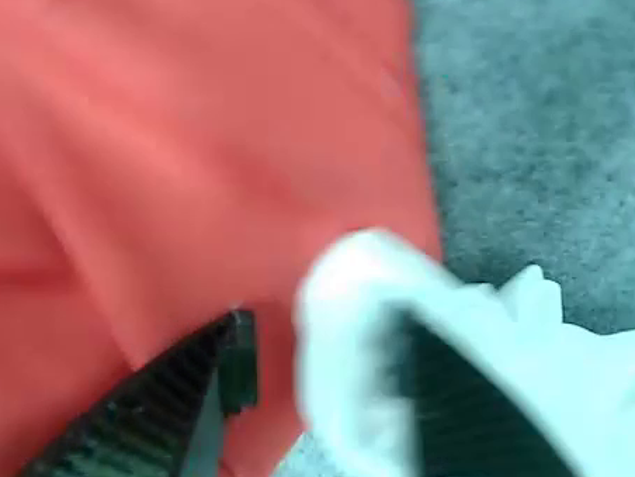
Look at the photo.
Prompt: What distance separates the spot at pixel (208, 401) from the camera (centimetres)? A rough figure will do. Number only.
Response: 10

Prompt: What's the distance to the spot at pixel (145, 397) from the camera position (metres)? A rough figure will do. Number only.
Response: 0.10

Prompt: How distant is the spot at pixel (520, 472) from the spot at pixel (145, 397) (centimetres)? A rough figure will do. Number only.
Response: 5

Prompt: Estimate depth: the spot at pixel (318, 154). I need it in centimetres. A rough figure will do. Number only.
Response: 11

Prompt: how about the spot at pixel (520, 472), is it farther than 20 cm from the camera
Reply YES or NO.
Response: NO

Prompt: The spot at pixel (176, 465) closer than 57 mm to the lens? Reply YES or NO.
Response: NO

